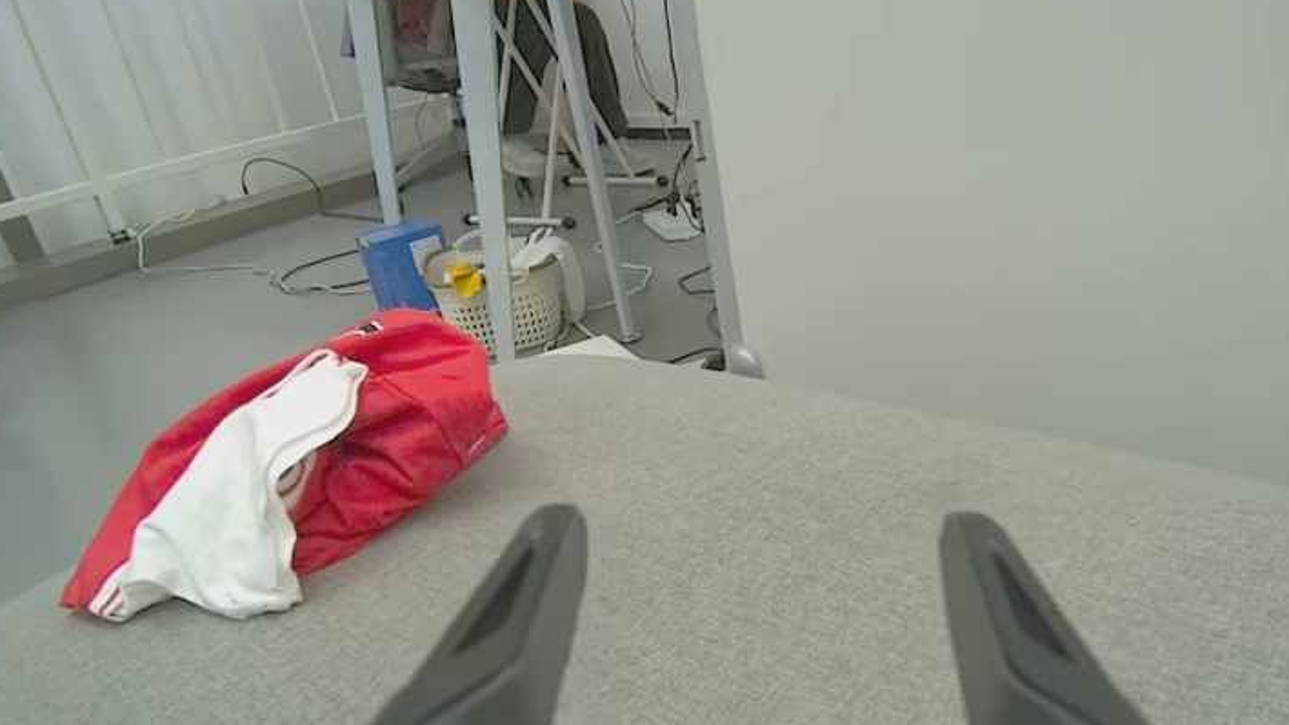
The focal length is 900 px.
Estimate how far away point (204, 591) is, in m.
0.361
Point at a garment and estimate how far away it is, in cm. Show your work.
Position in the image: (420, 426)
Opposite edges: (96, 615), (465, 338)
Size in the image = sqrt((465 - 96)**2 + (615 - 338)**2) = 461 px
Actual size ~ 19.3 cm
Depth = focal length * actual size / size in the image = 900 * 19.3 / 461 = 37.7 cm
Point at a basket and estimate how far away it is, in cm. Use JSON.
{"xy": [542, 280], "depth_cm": 148.4}
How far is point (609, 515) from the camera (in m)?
0.382
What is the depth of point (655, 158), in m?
2.662
